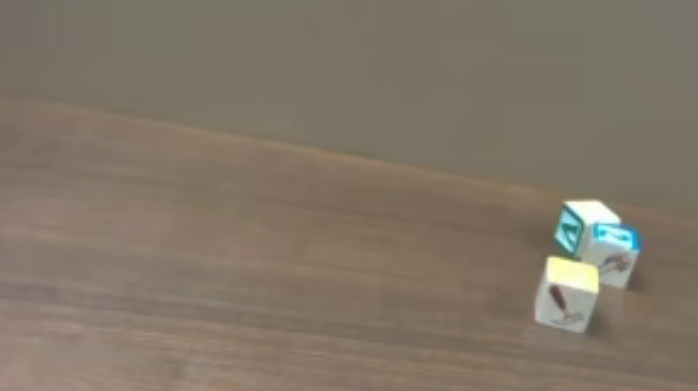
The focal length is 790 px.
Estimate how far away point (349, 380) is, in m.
0.391
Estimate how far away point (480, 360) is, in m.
0.425
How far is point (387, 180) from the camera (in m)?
0.602
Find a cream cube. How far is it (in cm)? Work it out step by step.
Position in the image: (565, 292)
Endpoints: (559, 325), (575, 264)
Size in the image = √((575 - 559)² + (325 - 264)²) = 63 px
Actual size ≈ 3.7 cm
Distance = focal length · actual size / size in the image = 790 · 3.7 / 63 = 46.4 cm
